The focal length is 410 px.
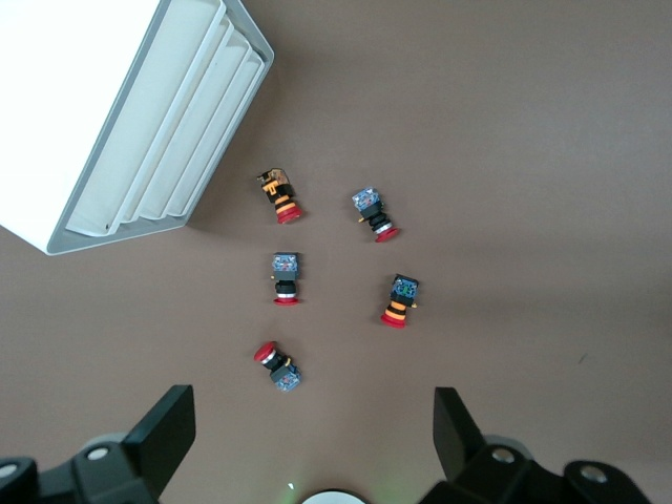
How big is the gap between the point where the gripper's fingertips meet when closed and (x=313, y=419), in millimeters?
548

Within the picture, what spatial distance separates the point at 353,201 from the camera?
605 millimetres

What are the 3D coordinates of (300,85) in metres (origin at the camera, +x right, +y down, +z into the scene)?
(-0.055, -0.245, 0.580)

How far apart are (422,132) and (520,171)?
0.152 metres

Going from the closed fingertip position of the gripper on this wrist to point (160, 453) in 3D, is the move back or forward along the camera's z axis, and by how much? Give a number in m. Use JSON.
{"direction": "back", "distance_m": 0.042}

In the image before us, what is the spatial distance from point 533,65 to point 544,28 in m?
0.048

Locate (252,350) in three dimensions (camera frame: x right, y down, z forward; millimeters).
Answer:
(-140, 151, 655)

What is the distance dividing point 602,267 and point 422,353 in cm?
29.7

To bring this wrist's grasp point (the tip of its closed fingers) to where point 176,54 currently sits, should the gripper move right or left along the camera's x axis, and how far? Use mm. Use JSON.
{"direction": "left", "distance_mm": 132}

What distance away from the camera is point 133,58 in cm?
31.1

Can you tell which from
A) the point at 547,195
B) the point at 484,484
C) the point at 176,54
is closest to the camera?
the point at 484,484

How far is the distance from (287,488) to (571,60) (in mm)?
799

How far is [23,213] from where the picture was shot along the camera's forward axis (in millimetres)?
334

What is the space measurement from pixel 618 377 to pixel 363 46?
633mm

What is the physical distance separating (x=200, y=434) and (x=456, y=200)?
568 millimetres

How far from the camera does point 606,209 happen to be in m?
0.589

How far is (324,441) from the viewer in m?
0.677

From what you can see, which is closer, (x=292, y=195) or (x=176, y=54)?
(x=176, y=54)

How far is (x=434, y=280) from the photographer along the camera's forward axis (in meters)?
0.620

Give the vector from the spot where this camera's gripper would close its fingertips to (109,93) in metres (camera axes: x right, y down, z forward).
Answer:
(-0.170, -0.190, 0.152)

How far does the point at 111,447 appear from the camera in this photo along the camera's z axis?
0.356 ft

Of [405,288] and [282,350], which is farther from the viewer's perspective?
[282,350]

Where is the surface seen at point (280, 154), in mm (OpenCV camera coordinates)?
(-86, -150, 599)

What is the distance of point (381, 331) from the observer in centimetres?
63.8

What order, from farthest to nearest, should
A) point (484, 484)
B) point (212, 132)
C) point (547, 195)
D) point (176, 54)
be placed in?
point (547, 195) > point (212, 132) > point (176, 54) > point (484, 484)

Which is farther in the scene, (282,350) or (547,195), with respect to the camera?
(282,350)

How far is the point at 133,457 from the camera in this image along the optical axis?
4.39 inches
